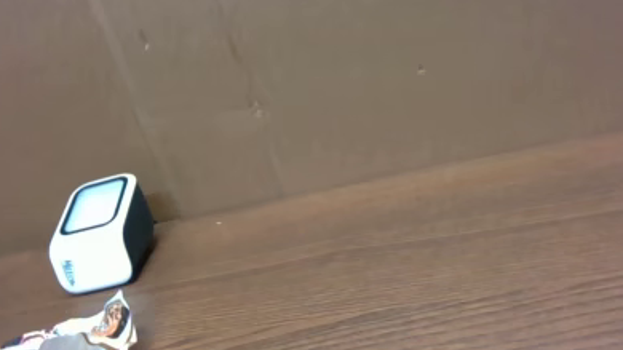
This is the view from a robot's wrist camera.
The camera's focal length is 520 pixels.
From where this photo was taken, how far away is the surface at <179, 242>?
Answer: Roughly 62.0 cm.
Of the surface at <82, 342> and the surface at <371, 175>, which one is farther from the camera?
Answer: The surface at <371, 175>.
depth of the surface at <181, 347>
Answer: Roughly 42.4 cm.
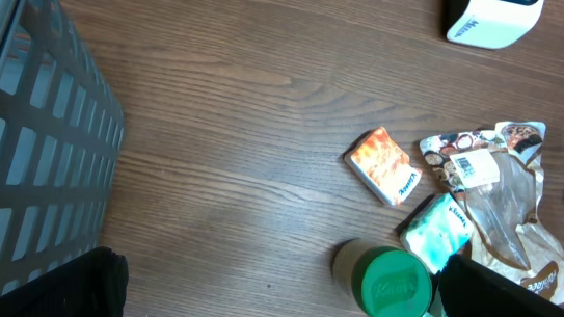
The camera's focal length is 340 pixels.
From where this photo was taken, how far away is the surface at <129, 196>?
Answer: Roughly 35.3 cm.
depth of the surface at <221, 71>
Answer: Roughly 38.4 cm.
